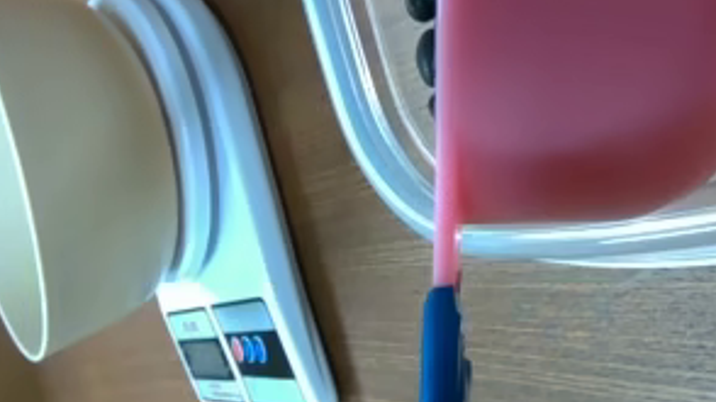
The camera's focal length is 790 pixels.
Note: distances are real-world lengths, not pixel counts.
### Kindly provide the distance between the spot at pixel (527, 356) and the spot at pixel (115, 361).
520 millimeters.

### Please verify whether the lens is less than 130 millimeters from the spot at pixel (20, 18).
No.

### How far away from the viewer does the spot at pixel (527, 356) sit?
240 millimeters.

